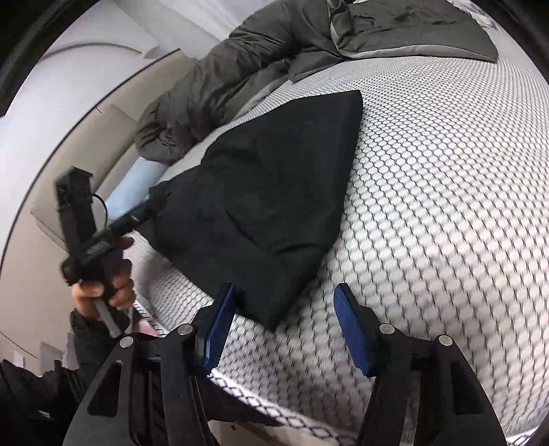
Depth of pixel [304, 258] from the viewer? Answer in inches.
5 inches from the camera.

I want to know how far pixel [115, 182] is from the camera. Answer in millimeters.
It's roughly 937 millimeters from the lens.

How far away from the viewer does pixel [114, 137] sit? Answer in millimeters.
Depth: 956 millimeters.

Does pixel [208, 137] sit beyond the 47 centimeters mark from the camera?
yes

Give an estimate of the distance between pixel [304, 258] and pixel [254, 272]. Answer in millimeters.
Looks like 36 millimeters.

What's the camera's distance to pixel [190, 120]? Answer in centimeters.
I'd estimate 63 centimeters.

